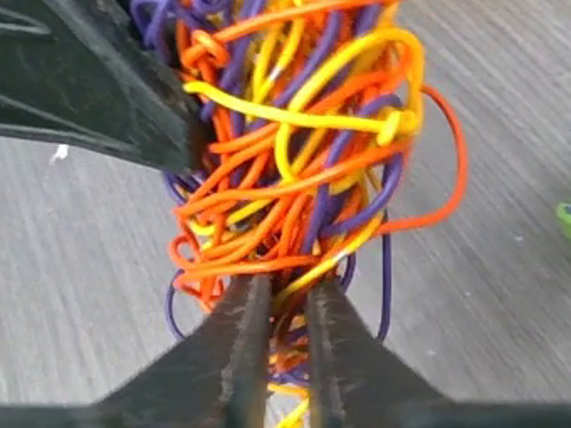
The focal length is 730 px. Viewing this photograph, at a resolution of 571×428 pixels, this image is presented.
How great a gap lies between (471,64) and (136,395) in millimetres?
234

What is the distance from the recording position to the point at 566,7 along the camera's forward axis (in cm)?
27.2

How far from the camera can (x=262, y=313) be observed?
11.7 centimetres

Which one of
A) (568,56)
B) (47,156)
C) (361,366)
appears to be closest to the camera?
(361,366)

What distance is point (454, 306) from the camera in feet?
0.817

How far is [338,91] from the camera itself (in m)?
0.124

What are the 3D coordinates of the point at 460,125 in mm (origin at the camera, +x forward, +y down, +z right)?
(275, -34, 67)

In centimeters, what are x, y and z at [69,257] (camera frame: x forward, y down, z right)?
(34.8, 2.1, -10.2)

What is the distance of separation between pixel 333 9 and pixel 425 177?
0.159 metres

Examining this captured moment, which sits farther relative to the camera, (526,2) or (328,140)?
(526,2)

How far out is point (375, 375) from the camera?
90mm

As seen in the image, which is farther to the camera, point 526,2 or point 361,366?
point 526,2

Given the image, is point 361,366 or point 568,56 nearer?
point 361,366

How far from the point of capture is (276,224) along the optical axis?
12.8 cm

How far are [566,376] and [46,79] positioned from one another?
6.87 inches

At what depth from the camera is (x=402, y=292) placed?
0.260m

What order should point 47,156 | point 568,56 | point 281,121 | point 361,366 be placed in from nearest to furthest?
point 361,366 → point 281,121 → point 568,56 → point 47,156

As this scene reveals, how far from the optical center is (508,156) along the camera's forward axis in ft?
0.855

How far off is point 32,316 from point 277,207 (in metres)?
0.251

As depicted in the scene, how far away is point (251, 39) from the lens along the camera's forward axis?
0.421 feet

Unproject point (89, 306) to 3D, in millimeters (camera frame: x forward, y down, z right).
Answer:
(330, 42, -88)

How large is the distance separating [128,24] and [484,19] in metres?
0.195

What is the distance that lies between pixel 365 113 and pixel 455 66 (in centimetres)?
17.5
